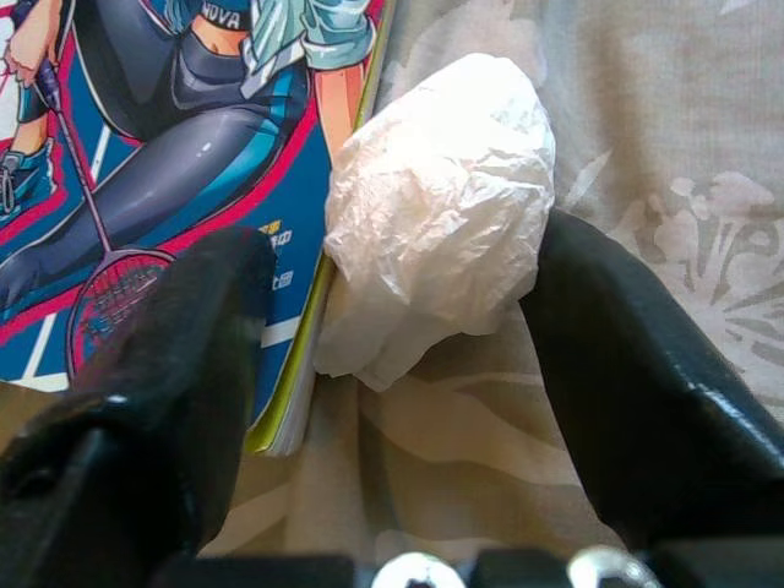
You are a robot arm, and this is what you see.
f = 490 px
Locate a grey floral bedsheet and estimate the distance from the camera (cm). Answer in JSON. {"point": [651, 146], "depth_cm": 11.3}
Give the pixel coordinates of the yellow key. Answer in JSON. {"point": null}
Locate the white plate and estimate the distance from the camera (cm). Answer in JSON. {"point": null, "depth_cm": null}
